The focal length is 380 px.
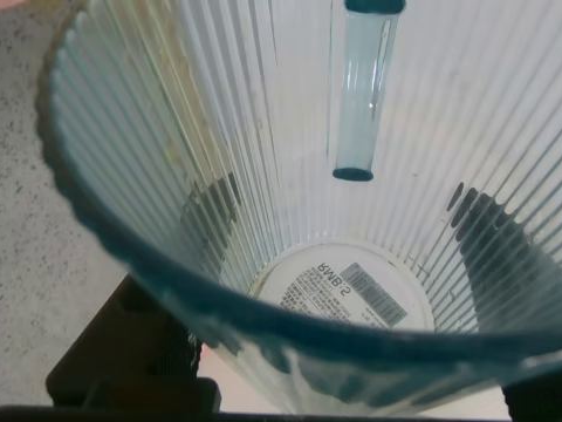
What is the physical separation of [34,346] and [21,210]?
0.420ft

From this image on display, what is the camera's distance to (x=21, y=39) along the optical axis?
176 mm

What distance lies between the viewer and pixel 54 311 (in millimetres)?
298

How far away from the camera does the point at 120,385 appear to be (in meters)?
0.065

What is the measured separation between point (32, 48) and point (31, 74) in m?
0.012

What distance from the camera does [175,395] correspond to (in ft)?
0.210

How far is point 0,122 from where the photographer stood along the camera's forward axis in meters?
0.184

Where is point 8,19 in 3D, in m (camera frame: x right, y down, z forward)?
(-0.113, -0.080, 0.167)

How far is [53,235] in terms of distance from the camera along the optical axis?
0.256 meters

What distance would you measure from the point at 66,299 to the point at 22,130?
6.16 inches

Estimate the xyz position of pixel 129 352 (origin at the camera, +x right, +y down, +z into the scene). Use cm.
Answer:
(-2.8, 2.6, 7.2)

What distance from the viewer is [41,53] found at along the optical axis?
7.42 inches

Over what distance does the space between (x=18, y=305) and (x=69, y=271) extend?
44 millimetres

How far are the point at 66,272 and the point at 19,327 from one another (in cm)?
4.5

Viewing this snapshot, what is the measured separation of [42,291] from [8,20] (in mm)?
178

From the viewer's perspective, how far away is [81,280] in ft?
1.033

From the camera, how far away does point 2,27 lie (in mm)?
166

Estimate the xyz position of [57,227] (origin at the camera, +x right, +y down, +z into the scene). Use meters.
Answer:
(-0.145, 0.011, 0.257)
